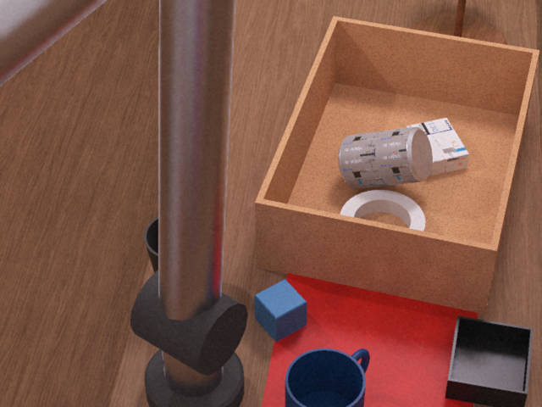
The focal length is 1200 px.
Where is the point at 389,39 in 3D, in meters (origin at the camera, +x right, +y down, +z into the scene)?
(0.173, -0.238, 1.752)

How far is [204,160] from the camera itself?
115.9 centimetres

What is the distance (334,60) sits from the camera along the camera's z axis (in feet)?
5.900

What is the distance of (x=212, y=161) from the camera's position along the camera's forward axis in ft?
3.822

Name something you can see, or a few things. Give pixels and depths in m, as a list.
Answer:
- block (280, 310): 1.460 m
- mug (327, 379): 1.410 m

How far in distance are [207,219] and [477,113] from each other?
2.295ft

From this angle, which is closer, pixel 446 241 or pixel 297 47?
pixel 446 241

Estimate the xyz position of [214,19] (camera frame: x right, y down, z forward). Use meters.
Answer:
(-0.050, -0.162, 1.062)

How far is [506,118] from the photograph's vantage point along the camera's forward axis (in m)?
1.777

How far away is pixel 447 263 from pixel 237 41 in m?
0.619

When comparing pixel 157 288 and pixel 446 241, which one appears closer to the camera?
pixel 157 288

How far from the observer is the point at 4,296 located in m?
2.425

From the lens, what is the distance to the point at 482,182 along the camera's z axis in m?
1.681

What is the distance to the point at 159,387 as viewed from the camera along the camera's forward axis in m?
1.397

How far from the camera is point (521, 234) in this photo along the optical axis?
161.4cm

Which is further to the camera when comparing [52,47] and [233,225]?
[52,47]

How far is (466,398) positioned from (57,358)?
110.6 cm

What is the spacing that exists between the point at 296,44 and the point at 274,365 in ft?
2.090
